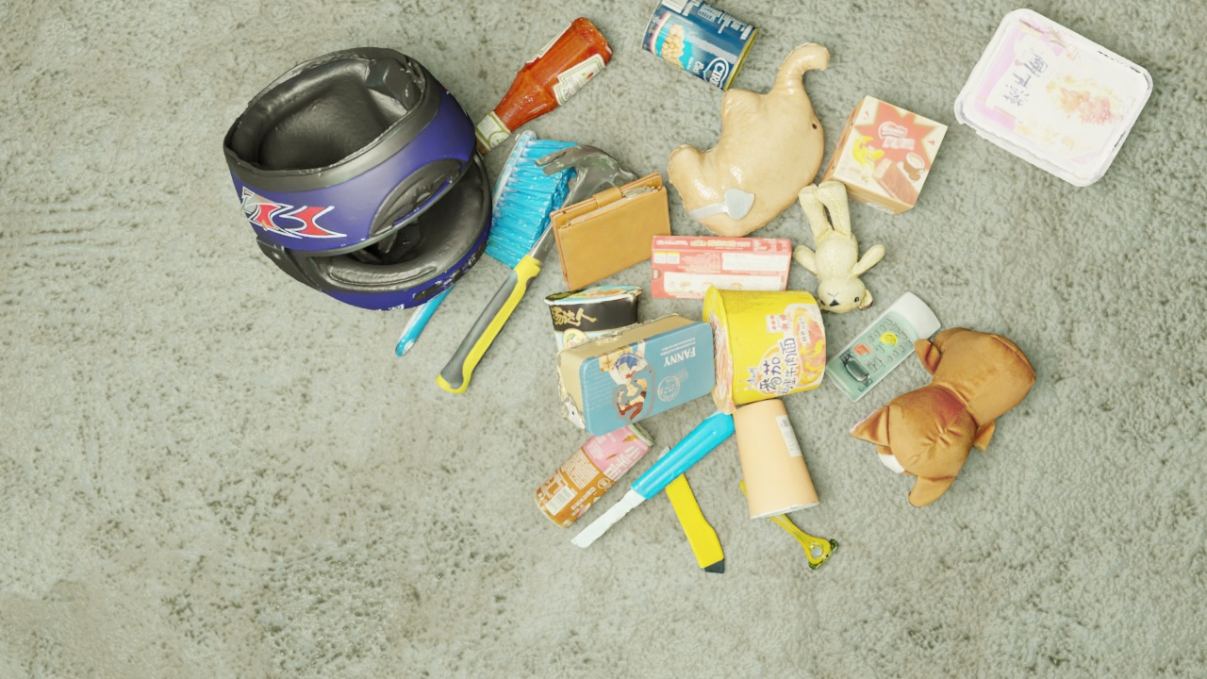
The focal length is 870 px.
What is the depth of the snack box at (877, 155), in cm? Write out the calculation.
Edge pixels: (903, 108), (863, 203)
Physical size ~ 11.3 cm
Size in pixels = sqrt((903 - 863)**2 + (203 - 108)**2) = 103 px
Depth = focal length * physical size / size in pixels = 870 * 11.3 / 103 = 95.4 cm
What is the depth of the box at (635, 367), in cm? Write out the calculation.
Edge pixels: (561, 399), (713, 345)
Physical size ~ 17.2 cm
Size in pixels = sqrt((713 - 561)**2 + (399 - 345)**2) = 161 px
Depth = focal length * physical size / size in pixels = 870 * 17.2 / 161 = 92.9 cm
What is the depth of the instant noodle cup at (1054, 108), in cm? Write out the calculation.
Edge pixels: (980, 57), (1127, 136)
Physical size ~ 18.1 cm
Size in pixels = sqrt((1127 - 980)**2 + (136 - 57)**2) = 167 px
Depth = focal length * physical size / size in pixels = 870 * 18.1 / 167 = 94.3 cm
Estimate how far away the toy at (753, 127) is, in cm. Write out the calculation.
Edge pixels: (829, 53), (686, 209)
Physical size ~ 23.4 cm
Size in pixels = sqrt((829 - 686)**2 + (209 - 53)**2) = 212 px
Depth = focal length * physical size / size in pixels = 870 * 23.4 / 212 = 96.0 cm
